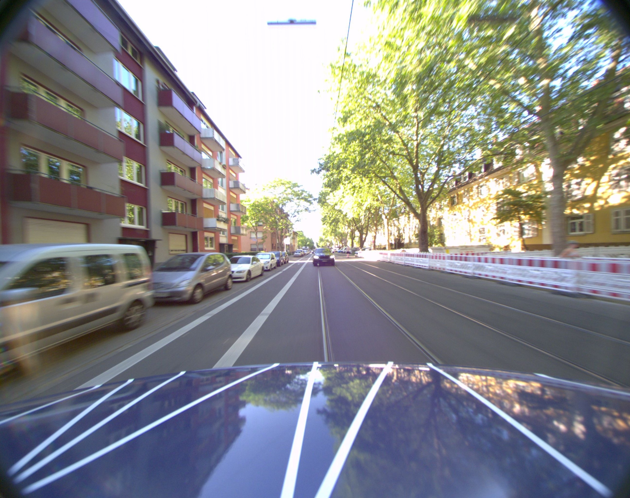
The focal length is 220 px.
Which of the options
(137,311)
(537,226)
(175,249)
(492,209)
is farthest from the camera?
(492,209)

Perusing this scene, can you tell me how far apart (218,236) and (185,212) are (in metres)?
5.23

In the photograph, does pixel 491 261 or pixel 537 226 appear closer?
pixel 491 261

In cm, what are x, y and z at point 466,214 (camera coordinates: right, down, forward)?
(2232, -549, 3287)

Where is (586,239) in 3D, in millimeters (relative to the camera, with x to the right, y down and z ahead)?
(22304, -1022, 18272)

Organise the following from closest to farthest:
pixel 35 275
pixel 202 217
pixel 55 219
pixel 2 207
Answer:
pixel 35 275, pixel 2 207, pixel 55 219, pixel 202 217

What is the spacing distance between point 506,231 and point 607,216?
9.04 m

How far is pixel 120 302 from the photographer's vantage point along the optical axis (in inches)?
168

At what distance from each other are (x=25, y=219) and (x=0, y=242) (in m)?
1.43

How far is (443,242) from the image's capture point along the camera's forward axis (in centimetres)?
3985

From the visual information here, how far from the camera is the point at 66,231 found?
32.0 ft

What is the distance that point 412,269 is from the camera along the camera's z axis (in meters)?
16.3

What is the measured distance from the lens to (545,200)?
21389 millimetres

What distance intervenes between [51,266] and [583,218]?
30.2 m

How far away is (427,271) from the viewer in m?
14.5

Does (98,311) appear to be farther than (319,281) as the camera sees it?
No

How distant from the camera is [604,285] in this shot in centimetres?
573

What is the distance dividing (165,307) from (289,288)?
4508 mm

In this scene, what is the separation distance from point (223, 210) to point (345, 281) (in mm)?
20178

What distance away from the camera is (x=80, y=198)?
30.1 feet

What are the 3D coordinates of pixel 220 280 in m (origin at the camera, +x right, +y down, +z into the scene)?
(-3.67, 1.10, 8.46)

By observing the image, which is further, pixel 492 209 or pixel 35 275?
pixel 492 209

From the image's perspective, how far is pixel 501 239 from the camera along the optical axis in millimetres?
26590
